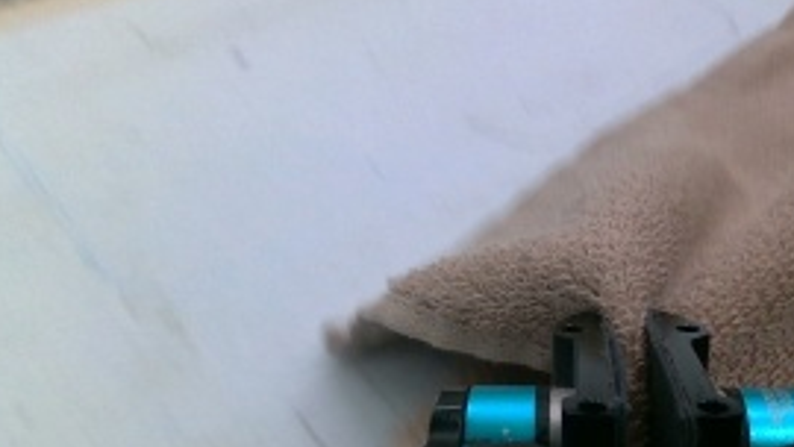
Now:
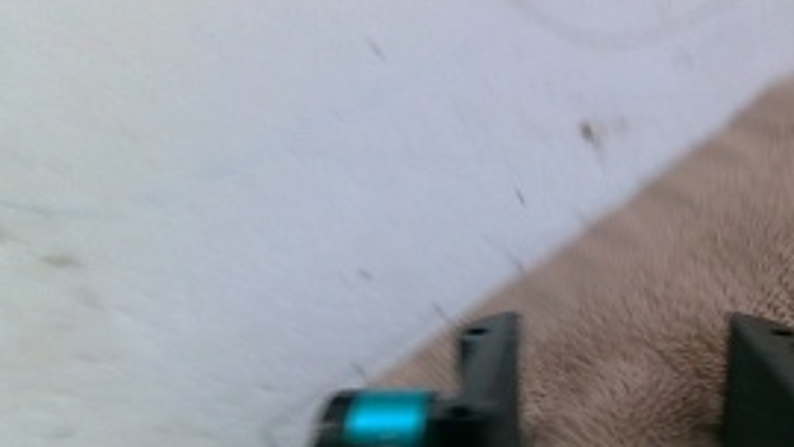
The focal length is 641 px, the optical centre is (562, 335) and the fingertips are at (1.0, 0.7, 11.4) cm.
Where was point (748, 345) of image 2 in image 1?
[650, 340]
